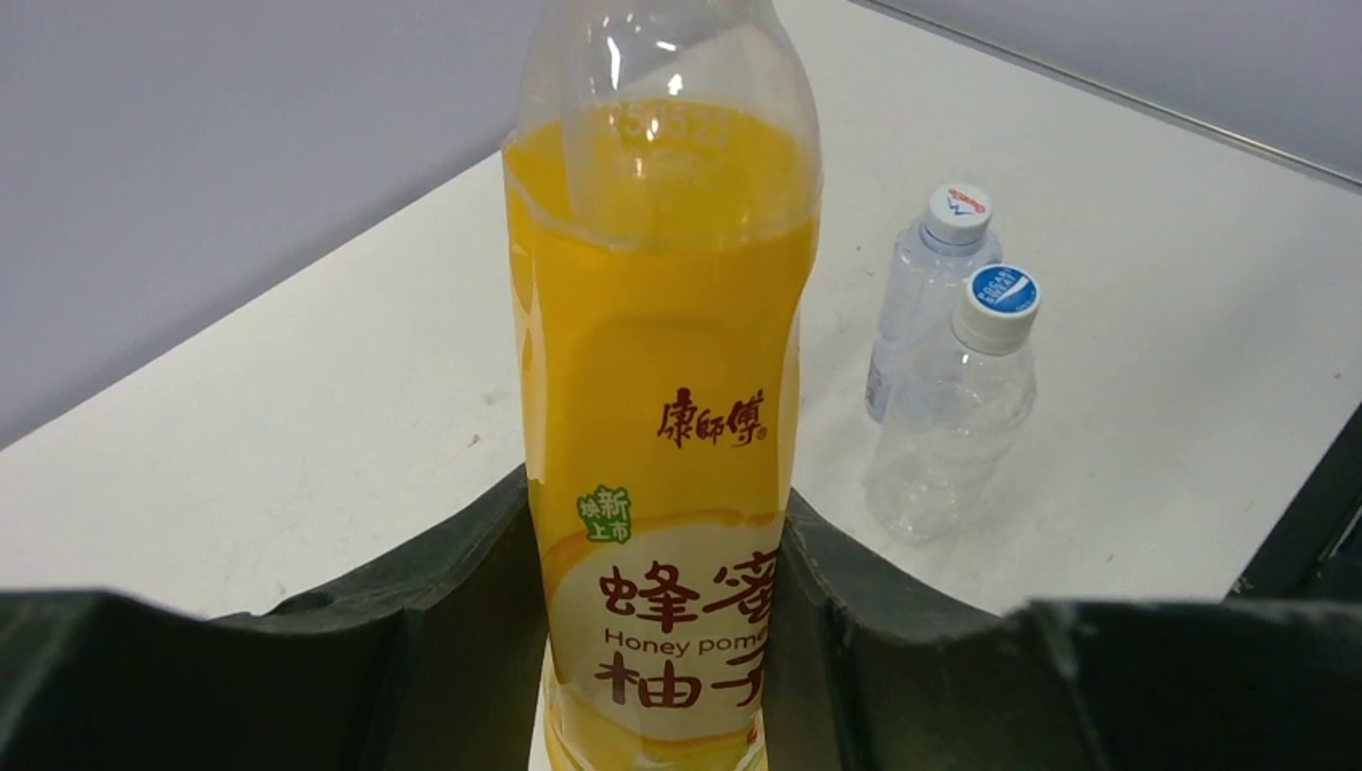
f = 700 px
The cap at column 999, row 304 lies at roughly 10.8in from the camera.
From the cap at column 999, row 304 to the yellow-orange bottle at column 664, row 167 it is 9.2in.
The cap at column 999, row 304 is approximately 1.1in in width.
